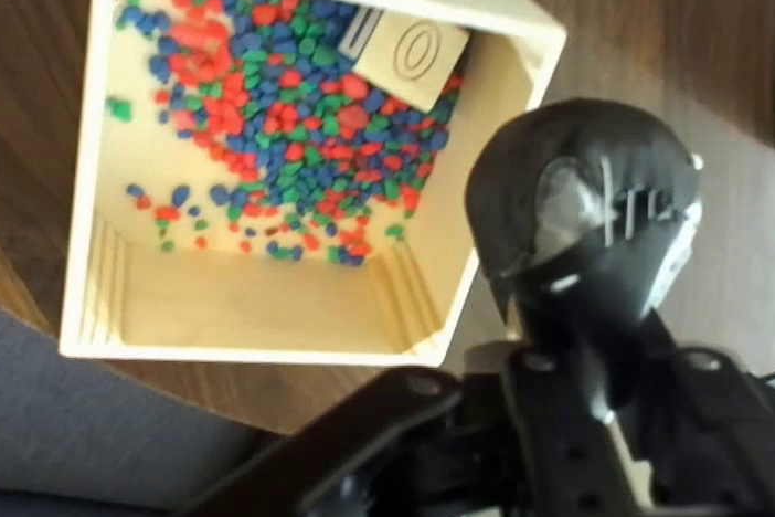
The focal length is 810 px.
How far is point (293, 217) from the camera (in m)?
0.32
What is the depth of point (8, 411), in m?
1.06
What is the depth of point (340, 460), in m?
0.10
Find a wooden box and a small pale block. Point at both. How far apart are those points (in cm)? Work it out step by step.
Wooden box: pixel (214, 305), depth ≈ 29.0 cm
Small pale block: pixel (411, 53), depth ≈ 25.9 cm
Offset across the image ≈ 11.0 cm
Depth offset = 29.0 − 25.9 = 3.1 cm
Straight-line distance = √(offset across the image² + depth offset²) = √(11.0² + 3.1²) = 11.4 cm
